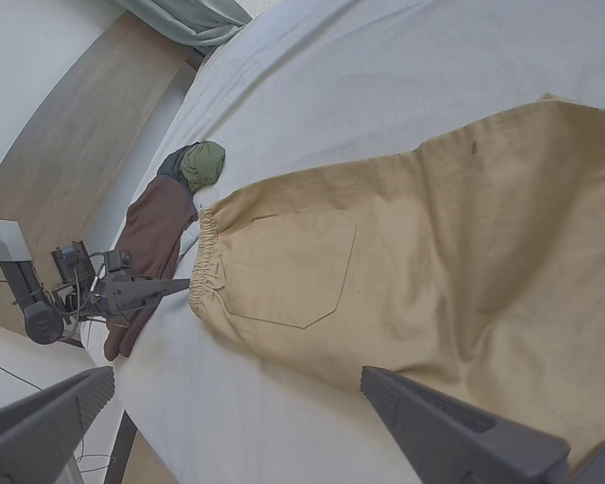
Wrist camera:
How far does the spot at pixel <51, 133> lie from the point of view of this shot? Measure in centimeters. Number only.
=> 62.7
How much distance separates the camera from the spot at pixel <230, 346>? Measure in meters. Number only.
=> 0.304
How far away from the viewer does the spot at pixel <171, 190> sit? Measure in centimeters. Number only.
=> 52.5
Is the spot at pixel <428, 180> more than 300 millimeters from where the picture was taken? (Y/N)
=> N.
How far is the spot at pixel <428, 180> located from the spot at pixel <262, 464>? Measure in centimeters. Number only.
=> 30.3
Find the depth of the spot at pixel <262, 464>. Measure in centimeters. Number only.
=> 21.4
